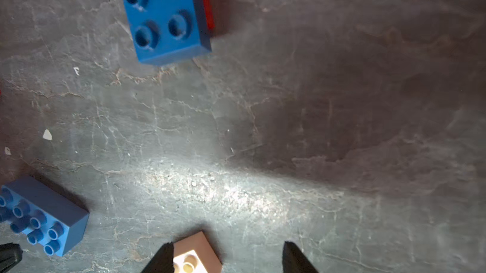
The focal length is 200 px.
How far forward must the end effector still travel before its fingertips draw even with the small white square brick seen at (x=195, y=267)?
~2.6 centimeters
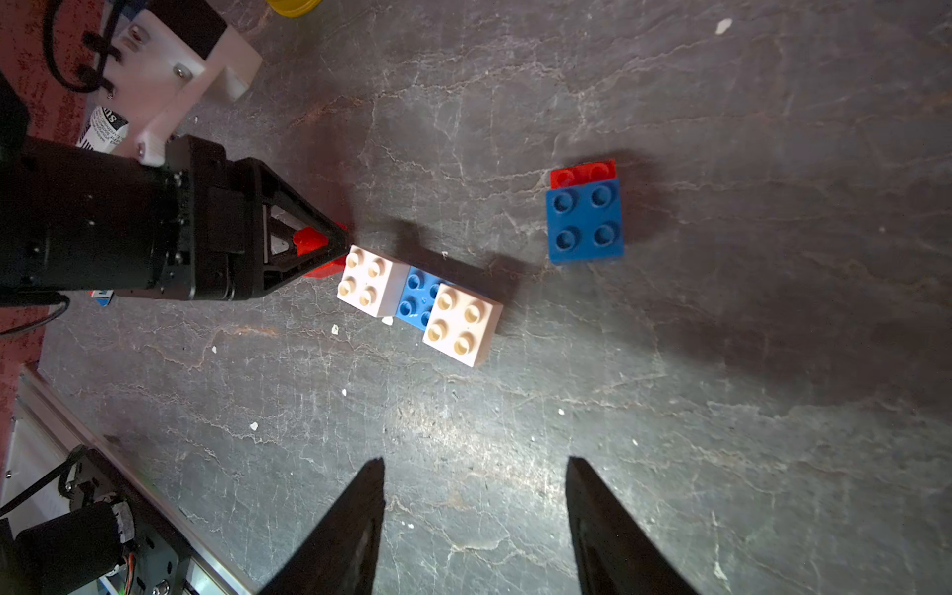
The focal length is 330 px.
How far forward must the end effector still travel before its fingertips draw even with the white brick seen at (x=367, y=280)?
~11.3 centimeters
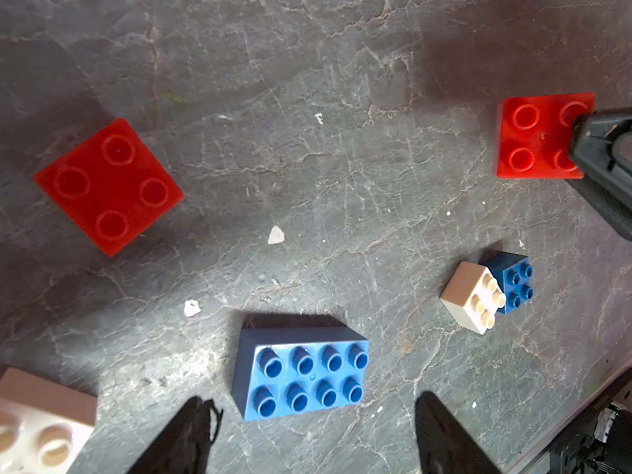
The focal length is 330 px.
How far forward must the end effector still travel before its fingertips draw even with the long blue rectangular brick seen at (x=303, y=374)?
~4.2 centimeters
